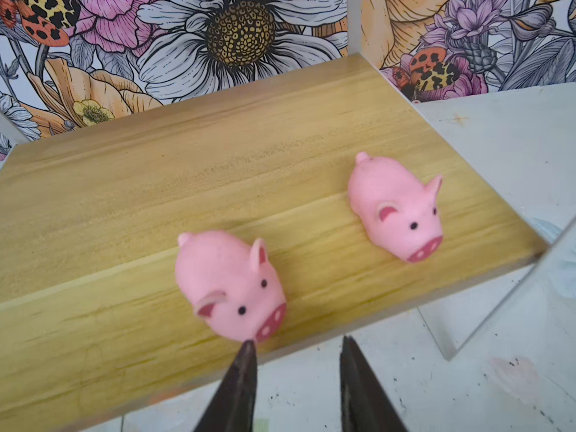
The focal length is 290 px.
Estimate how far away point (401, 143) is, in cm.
17.5
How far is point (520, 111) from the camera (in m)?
0.42
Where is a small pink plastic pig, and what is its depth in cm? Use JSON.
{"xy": [224, 272], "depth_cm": 10.2}
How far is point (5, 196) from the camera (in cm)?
19.0
